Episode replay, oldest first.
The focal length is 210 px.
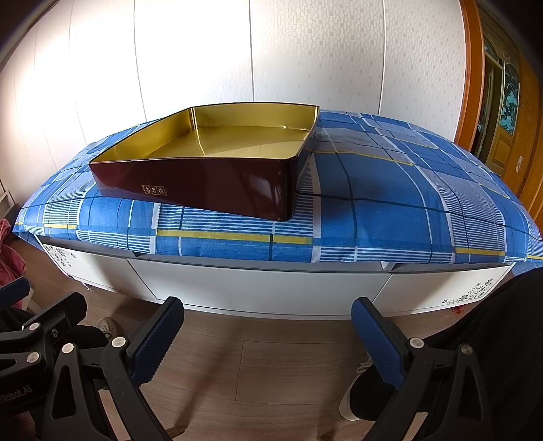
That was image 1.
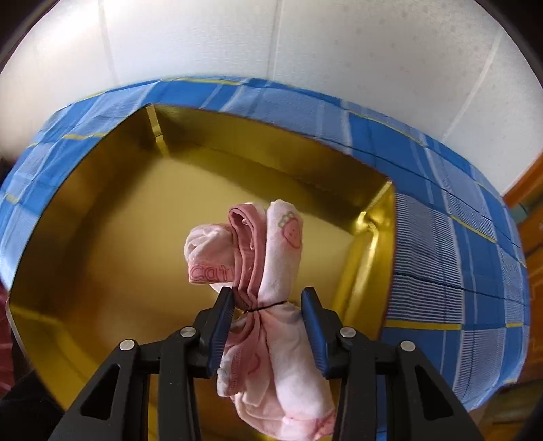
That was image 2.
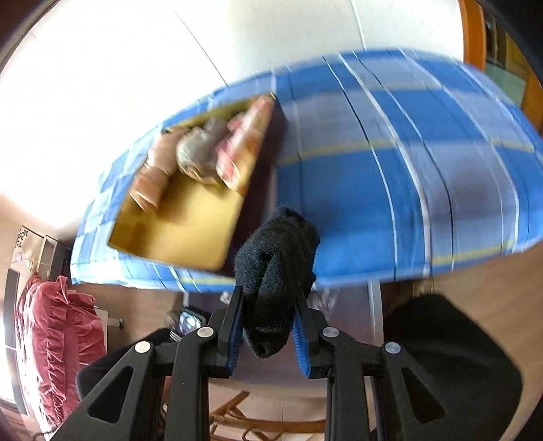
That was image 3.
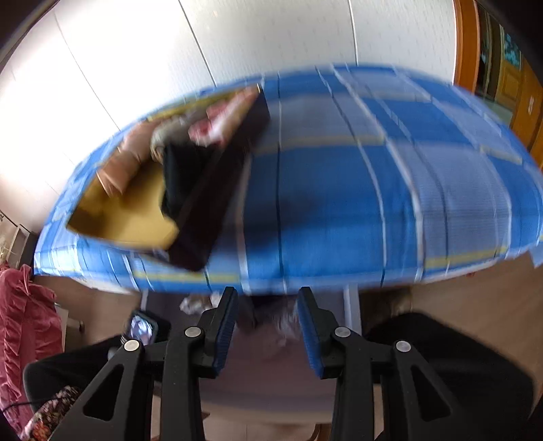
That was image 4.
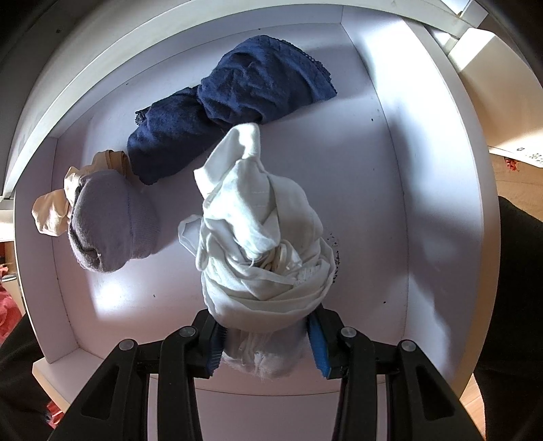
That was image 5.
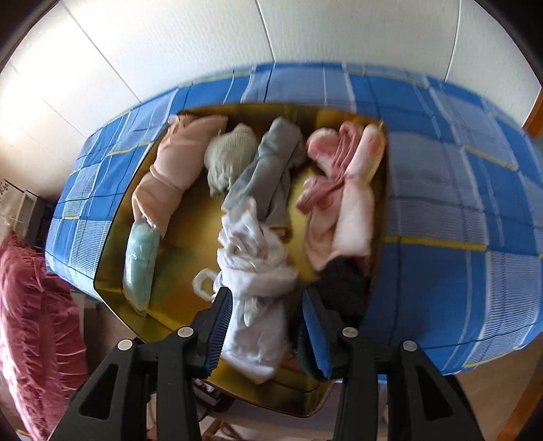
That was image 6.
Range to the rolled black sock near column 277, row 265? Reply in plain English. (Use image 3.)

About 4.0 inches.

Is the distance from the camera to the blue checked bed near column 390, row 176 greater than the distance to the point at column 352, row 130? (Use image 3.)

no

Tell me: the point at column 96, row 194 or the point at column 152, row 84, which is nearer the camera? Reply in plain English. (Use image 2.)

The point at column 96, row 194 is closer to the camera.

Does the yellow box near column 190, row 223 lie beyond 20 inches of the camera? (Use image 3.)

no

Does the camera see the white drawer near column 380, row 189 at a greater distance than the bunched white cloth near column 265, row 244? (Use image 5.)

yes

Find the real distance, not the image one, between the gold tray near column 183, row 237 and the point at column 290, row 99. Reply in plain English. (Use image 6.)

Roughly 10.5 inches.

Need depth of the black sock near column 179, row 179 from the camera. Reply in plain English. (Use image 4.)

Its depth is about 6.2 inches.

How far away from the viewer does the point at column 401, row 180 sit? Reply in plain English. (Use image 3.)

About 7.7 inches.

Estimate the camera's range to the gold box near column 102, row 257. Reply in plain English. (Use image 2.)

I'd say 5.9 inches.

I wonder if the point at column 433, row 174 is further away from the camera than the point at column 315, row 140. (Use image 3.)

no

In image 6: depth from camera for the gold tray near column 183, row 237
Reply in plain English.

About 9.1 inches.

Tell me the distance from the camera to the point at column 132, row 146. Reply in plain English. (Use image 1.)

It's 11.2 inches away.

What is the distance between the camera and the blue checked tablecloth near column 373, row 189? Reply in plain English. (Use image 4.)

Maybe 8.3 inches.

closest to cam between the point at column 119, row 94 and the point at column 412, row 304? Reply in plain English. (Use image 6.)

Pretty sure it's the point at column 412, row 304.

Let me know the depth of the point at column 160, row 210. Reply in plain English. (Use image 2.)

Estimated at 7.0 inches.

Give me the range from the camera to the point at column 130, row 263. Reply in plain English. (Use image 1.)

Roughly 13.8 inches from the viewpoint.

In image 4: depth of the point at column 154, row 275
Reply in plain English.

Somewhere near 10.1 inches.

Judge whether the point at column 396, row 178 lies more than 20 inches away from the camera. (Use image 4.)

no

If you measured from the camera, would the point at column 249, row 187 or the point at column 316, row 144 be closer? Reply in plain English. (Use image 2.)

The point at column 316, row 144.

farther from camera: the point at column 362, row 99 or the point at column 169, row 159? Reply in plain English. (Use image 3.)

I'd go with the point at column 169, row 159.

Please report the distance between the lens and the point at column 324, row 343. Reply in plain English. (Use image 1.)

Roughly 16.6 inches.

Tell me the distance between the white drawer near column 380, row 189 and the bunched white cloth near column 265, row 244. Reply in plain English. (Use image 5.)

Best guess: 5.0 inches.

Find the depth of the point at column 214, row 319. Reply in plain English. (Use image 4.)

3.4 inches.

